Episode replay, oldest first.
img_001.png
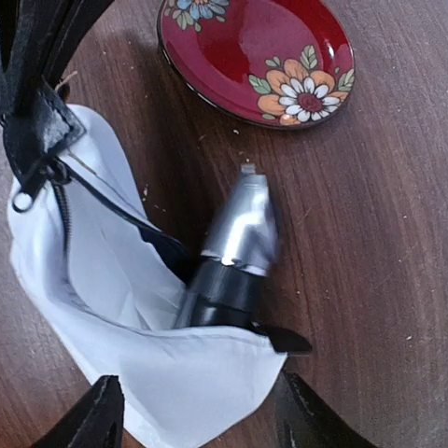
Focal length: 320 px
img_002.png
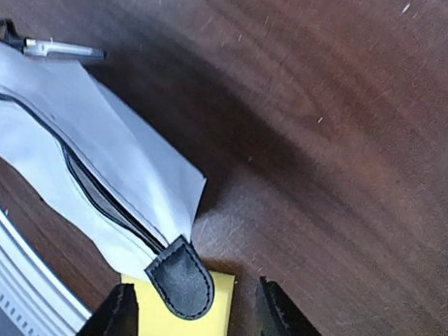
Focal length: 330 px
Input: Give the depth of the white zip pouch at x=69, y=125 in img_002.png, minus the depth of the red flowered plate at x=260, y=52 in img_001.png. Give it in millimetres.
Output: -52mm.
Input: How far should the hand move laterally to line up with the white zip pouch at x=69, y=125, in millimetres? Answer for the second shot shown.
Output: Left: 64mm.
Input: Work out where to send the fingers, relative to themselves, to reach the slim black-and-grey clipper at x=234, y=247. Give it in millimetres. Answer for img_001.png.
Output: Right: 19mm, up: 8mm, forward: 84mm.
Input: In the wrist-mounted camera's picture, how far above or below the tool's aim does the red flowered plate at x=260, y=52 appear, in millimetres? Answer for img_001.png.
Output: Up: 119mm.
